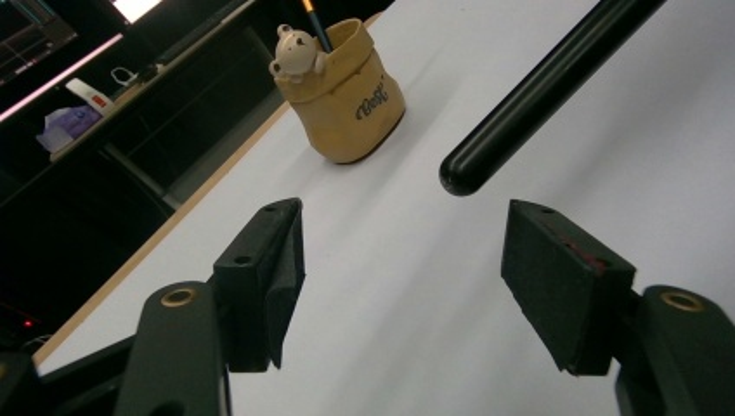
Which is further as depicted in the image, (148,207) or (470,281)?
(148,207)

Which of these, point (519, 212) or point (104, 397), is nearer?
point (104, 397)

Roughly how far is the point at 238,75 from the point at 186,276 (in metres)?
1.59

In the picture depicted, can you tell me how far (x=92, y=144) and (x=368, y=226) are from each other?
0.98m

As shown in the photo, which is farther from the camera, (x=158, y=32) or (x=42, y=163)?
(x=158, y=32)

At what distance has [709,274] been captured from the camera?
0.414 ft

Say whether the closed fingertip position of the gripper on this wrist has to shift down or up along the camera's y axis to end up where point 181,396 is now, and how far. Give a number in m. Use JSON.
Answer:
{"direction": "down", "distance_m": 0.017}

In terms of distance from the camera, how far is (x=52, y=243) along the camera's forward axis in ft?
4.44

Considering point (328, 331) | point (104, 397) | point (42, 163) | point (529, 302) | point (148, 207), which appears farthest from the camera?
point (148, 207)

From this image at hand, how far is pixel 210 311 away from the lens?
2.57 inches

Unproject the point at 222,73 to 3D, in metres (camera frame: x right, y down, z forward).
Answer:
(-0.642, -0.596, 1.654)

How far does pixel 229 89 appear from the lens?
168.6cm

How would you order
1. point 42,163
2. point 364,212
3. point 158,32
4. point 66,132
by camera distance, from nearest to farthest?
1. point 364,212
2. point 66,132
3. point 42,163
4. point 158,32

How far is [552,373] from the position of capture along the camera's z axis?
130mm

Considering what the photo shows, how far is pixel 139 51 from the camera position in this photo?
4.614 feet

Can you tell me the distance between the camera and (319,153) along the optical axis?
0.31 meters

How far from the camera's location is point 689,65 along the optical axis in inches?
7.48

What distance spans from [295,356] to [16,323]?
6.119 feet

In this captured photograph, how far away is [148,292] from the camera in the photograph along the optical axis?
330 mm

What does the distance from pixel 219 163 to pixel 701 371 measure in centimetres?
182.2

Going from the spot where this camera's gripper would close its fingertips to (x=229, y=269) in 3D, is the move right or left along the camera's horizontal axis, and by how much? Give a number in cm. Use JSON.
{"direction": "left", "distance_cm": 3.6}

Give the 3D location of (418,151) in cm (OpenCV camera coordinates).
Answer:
(3.5, -4.0, 26.1)

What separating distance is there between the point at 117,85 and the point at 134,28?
0.22 metres

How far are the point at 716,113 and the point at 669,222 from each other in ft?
0.21

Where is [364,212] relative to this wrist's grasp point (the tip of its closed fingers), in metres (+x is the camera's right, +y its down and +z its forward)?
(-0.012, -0.005, 0.133)

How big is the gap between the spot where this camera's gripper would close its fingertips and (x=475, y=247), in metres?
0.08

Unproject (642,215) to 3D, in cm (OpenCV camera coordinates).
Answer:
(11.1, 0.3, 15.1)
